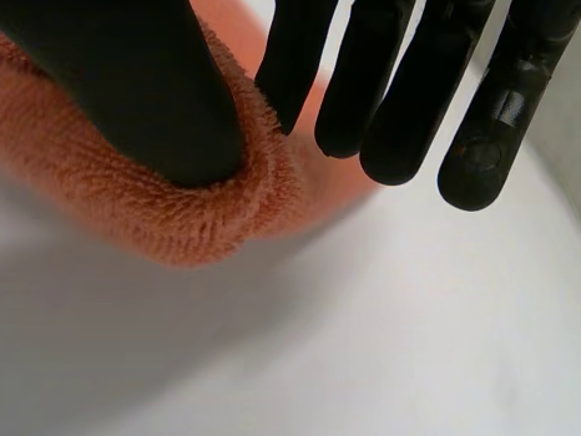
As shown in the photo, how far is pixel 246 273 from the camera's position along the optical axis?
0.209 meters

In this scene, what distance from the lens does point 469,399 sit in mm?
263

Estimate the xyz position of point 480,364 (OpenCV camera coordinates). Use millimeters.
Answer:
(112, 86, 287)

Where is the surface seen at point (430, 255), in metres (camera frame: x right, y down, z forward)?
(0.089, 0.024, 0.309)

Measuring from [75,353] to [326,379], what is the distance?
0.101 m

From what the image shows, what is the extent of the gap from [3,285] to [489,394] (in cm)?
24.9

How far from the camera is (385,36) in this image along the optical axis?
0.440 ft

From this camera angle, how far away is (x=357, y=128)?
0.464 ft

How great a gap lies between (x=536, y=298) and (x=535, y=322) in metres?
0.028

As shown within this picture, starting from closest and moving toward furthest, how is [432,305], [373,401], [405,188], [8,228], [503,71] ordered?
[503,71] → [8,228] → [373,401] → [432,305] → [405,188]

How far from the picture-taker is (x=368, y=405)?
216 mm

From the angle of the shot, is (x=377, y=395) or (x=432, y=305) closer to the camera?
(x=377, y=395)

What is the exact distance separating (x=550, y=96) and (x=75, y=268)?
0.598 meters

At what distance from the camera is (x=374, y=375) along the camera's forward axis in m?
0.227

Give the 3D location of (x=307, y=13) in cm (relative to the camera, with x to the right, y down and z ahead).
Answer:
(0.5, -5.9, 13.9)

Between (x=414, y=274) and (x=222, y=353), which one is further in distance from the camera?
(x=414, y=274)

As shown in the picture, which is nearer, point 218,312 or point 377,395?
point 218,312

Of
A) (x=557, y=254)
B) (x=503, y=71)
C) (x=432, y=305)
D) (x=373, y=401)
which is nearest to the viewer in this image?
(x=503, y=71)

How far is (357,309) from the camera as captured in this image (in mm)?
241

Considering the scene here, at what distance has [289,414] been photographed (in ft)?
0.621

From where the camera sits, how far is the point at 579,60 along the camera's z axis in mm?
556

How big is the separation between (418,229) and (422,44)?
0.202m
